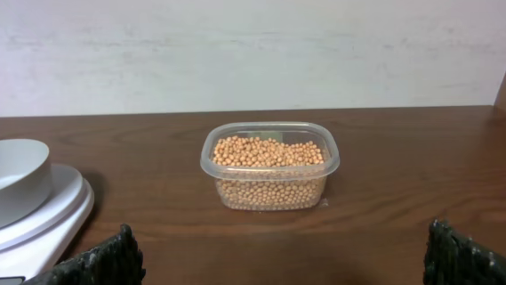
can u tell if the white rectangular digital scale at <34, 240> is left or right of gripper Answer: left
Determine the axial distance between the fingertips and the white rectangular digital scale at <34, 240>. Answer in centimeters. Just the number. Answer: 14.6
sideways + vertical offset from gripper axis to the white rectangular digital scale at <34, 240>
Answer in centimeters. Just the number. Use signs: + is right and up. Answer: -23.9, -12.2
